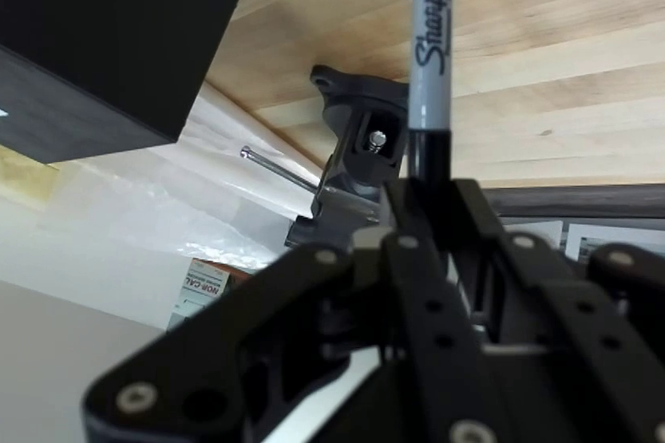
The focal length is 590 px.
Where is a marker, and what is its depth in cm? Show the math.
Position in the image: (432, 27)
Edge pixels: (412, 26), (451, 26)
Span in the image = 451 - 412 = 39 px
Physical span ≈ 1.0 cm
Depth = focal length * physical span / span in the image = 590 * 1.0 / 39 = 15.1 cm
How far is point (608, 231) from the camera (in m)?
2.827
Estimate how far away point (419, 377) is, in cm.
7.9
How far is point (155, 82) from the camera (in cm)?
37.3
